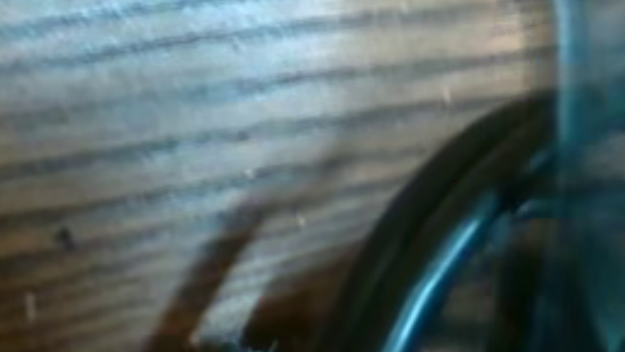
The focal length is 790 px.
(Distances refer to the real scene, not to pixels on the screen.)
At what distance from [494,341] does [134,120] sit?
5.9 centimetres

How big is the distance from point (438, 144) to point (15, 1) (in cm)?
5.8

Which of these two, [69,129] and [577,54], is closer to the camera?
[69,129]

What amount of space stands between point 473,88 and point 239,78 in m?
0.03

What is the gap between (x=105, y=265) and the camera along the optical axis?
0.313ft

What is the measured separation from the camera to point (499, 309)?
4.48 inches

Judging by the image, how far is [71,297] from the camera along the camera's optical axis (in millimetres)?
94

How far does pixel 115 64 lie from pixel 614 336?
83 millimetres

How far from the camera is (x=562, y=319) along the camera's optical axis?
117mm

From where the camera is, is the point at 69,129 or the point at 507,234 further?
the point at 507,234

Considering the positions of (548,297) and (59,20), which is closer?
(59,20)

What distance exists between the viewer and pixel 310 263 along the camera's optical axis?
104 millimetres

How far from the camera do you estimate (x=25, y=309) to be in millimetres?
92

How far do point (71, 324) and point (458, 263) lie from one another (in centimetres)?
5.1

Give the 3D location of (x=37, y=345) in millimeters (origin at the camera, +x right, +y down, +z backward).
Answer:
(-32, 20, -93)

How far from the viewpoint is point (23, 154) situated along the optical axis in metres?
0.09

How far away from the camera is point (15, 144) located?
9.1cm

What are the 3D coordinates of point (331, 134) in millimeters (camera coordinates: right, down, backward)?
(3, -6, -105)

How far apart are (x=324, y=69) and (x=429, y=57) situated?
0.62 inches

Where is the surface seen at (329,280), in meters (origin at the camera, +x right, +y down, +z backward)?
(0.002, 0.014, -0.105)

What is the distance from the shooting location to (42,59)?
9.2 centimetres
